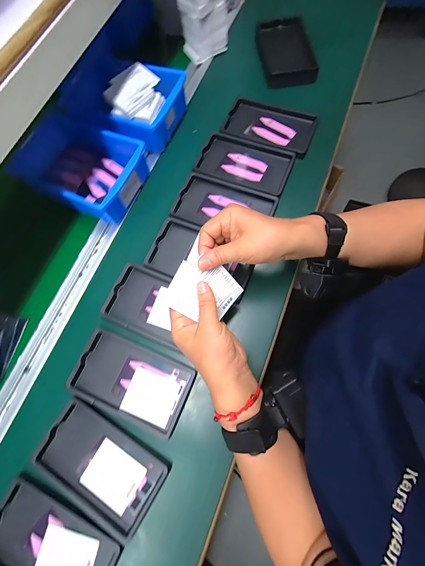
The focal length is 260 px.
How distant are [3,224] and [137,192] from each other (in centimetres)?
23.1

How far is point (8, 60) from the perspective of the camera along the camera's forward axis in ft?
0.81

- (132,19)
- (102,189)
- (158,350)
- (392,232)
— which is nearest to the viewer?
(392,232)

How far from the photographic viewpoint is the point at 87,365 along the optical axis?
364 millimetres

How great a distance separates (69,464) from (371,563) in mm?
337

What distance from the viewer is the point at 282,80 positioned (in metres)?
0.49

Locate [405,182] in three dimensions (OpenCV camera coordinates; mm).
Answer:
(892, -467, 1204)

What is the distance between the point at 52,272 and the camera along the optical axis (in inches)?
19.11

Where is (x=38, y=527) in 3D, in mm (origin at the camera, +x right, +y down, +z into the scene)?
(-214, 303, 321)

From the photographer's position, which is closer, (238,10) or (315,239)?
(315,239)

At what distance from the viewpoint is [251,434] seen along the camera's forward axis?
25.9 centimetres

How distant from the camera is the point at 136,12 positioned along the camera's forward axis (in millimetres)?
527

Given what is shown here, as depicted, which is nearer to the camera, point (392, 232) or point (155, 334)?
point (392, 232)

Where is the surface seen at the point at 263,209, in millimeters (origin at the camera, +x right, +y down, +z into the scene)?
(86, -124, 438)

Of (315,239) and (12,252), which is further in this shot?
(12,252)

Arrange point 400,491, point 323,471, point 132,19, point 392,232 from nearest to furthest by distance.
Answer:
point 400,491
point 323,471
point 392,232
point 132,19

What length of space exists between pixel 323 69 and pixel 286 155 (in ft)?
1.87

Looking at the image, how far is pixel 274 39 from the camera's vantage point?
542mm

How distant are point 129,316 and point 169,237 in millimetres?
142

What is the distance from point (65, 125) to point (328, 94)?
0.81 meters

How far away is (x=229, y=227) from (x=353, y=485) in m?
0.26

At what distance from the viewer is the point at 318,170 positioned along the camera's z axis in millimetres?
1188

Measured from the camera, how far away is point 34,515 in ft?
1.05
